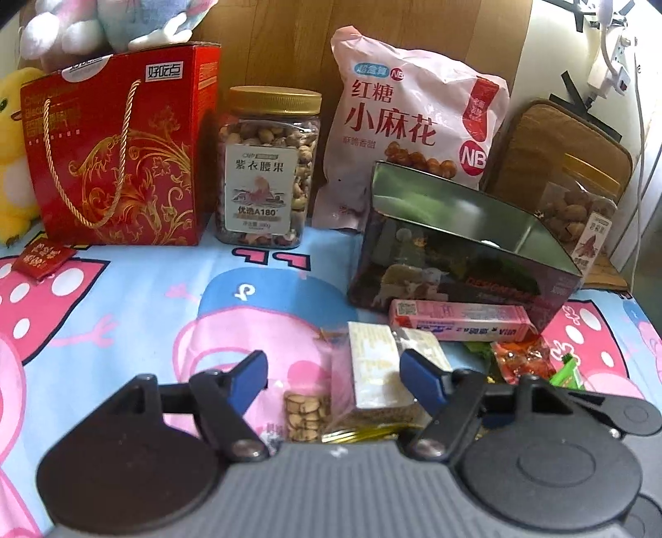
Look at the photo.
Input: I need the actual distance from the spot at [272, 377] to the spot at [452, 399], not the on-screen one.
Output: 14 centimeters.
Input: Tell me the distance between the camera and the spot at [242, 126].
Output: 23 centimeters.
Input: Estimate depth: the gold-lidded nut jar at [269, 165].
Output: 25 centimeters.
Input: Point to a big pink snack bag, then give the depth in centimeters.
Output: [413, 123], 29 centimeters
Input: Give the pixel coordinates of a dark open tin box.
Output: [467, 252]
